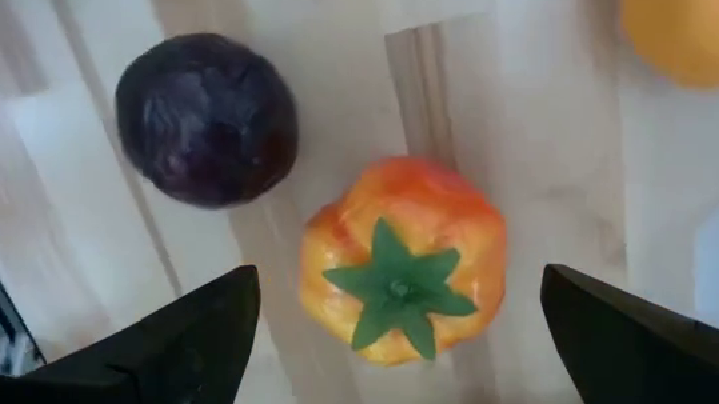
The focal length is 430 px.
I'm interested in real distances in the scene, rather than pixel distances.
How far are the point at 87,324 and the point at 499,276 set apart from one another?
0.726 ft

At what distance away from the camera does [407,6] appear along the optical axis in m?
0.167

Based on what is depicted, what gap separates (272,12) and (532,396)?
22.0 centimetres

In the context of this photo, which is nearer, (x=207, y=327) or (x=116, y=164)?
(x=207, y=327)

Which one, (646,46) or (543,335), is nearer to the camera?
(646,46)

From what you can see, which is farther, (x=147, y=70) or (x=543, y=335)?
(x=543, y=335)

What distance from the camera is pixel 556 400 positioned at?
0.220 meters

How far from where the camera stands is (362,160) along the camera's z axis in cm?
19.0

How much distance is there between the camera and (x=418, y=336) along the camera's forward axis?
143 mm

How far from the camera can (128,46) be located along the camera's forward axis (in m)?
0.184

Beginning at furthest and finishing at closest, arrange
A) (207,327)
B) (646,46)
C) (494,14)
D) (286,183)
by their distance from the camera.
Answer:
(286,183) > (494,14) > (646,46) > (207,327)

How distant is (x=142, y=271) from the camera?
222 mm

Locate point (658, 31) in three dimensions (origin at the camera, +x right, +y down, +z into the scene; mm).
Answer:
(92, -53, 134)

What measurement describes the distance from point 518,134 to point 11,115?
0.228m

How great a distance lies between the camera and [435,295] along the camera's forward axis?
0.140 m

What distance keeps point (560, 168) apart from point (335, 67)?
0.336 feet

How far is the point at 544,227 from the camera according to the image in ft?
0.625

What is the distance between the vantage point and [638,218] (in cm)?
18.5

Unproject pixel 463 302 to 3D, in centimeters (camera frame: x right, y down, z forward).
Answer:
(3.4, 3.3, 14.1)

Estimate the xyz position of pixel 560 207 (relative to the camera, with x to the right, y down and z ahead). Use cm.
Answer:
(8.7, 0.2, 18.7)

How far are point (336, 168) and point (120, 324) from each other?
15.1 centimetres

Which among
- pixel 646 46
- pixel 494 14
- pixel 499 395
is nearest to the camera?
pixel 646 46
